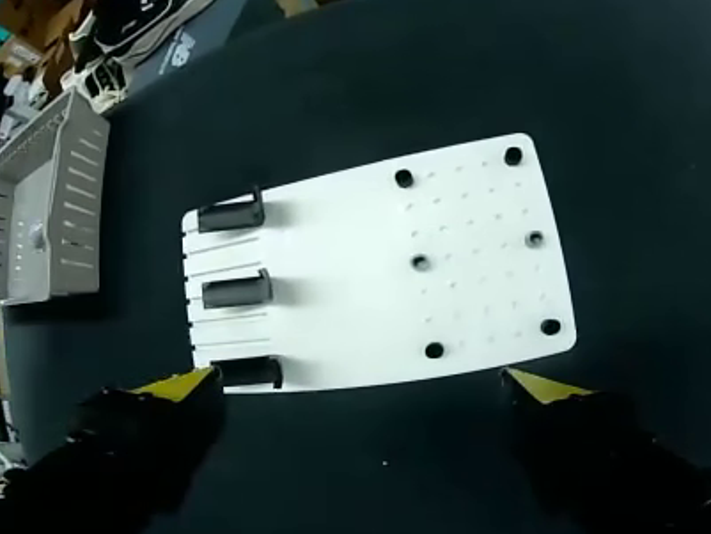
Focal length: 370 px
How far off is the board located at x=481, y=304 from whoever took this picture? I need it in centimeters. 24.0 centimeters, roughly.
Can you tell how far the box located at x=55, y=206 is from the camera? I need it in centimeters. Close to 29.0 centimeters.
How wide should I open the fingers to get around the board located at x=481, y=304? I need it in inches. It measures about 6.2 inches.
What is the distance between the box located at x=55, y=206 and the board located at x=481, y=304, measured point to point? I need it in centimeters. 40.6 centimeters or so.
